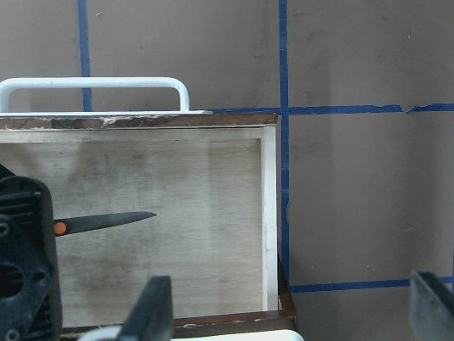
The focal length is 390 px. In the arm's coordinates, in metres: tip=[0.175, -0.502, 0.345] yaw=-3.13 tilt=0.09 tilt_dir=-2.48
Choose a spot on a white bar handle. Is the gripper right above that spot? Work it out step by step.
White bar handle: at (6, 86)
Where the gripper would land: (257, 187)
Offset right in the image ≈ -0.211 m
Offset up in the image ≈ 0.099 m
Image right, in the arm's axes = (cos(yaw), sin(yaw)) = (cos(-3.13), sin(-3.13)) = (-1.000, -0.012)
Image up, in the arm's axes = (-sin(yaw), cos(yaw)) = (0.012, -1.000)
Move = offset right * image right + offset up * image up = -0.211 * (-1.000, -0.012) + 0.099 * (0.012, -1.000) = (0.212, -0.096) m
New position = tip + move = (0.175, -0.502) + (0.212, -0.096) = (0.387, -0.598) m
Length of the move = sqrt(0.212^2 + (-0.096)^2) = 0.233 m
Lined up (within 0.02 m)? 0.233 >= 0.02, so no
